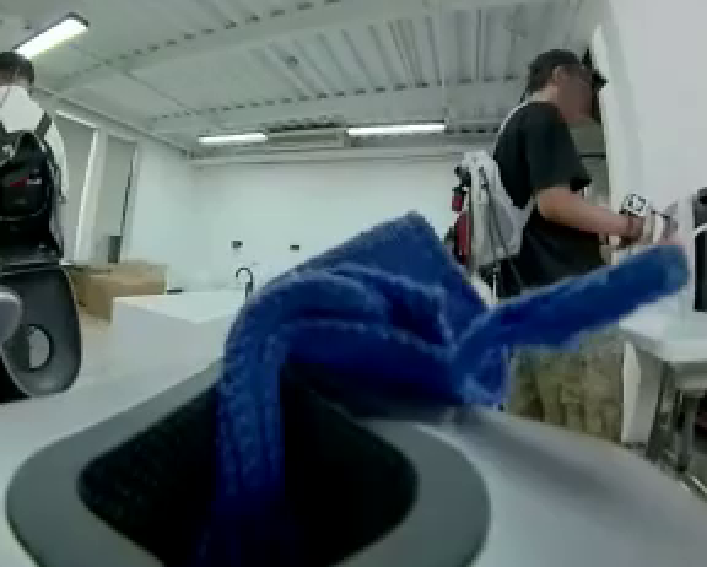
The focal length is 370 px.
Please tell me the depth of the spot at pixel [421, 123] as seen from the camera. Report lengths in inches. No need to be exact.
166 in.

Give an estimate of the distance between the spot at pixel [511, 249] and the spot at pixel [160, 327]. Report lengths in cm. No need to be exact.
183 cm.

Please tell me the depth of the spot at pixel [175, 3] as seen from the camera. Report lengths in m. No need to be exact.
2.17 m.

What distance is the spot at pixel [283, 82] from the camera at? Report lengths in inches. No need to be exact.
147 in.

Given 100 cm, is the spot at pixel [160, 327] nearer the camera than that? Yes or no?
No.

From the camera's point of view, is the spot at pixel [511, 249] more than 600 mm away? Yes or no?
Yes.

